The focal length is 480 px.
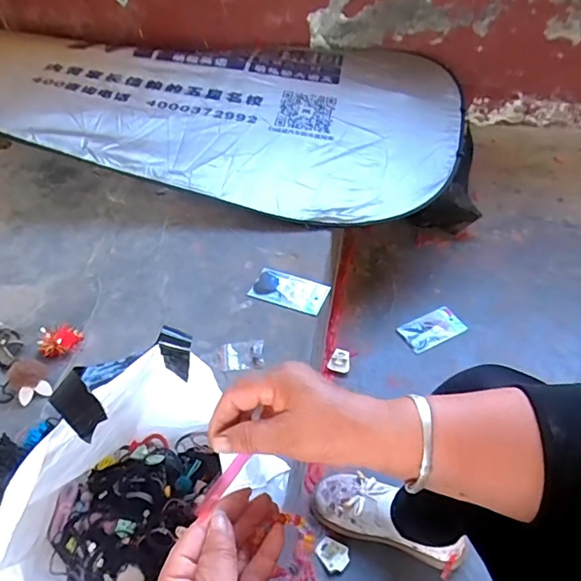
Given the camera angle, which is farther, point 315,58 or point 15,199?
point 315,58

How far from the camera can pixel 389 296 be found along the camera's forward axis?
3.744ft

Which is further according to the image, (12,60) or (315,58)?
(315,58)

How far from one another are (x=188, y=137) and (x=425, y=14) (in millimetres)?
967

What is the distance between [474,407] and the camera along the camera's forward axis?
0.33 metres

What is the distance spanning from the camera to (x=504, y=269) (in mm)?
1201

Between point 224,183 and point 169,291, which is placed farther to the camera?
point 224,183

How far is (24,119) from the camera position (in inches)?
43.95

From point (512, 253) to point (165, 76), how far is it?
1.03 metres

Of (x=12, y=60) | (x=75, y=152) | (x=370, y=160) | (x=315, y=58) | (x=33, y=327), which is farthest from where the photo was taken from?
(x=315, y=58)

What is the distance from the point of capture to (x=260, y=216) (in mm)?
1061

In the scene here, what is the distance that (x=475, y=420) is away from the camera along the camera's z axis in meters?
0.32

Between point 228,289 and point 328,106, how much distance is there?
2.144 ft

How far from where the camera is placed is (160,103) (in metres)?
1.25

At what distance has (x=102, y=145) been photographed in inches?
42.78

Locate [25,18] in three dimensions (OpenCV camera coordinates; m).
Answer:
(-0.946, -0.973, 1.733)

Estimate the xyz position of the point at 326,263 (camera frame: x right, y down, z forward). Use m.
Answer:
(0.071, -0.054, 0.965)

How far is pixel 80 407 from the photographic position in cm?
42.3

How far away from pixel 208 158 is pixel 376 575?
89.8cm

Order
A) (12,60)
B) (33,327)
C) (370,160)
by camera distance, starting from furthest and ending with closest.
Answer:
(12,60) → (370,160) → (33,327)

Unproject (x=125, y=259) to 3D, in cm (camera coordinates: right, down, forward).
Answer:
(-33.5, -6.3, 98.5)

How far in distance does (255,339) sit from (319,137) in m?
0.61

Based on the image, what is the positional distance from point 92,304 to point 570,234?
1.17 m
